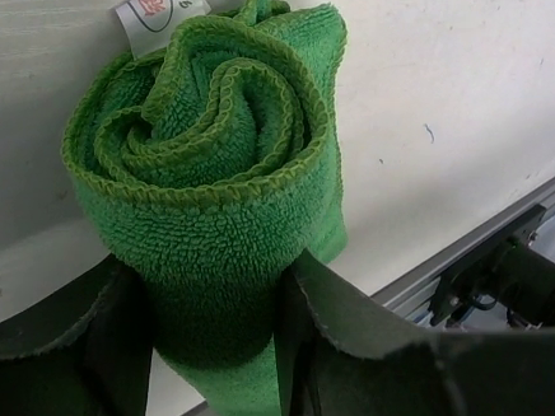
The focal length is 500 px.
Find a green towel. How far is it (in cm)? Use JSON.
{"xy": [201, 145], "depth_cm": 10.5}
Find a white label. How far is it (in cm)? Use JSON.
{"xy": [150, 14], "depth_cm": 13.7}
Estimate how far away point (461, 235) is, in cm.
43.2
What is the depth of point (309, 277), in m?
0.097
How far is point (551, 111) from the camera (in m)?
0.429
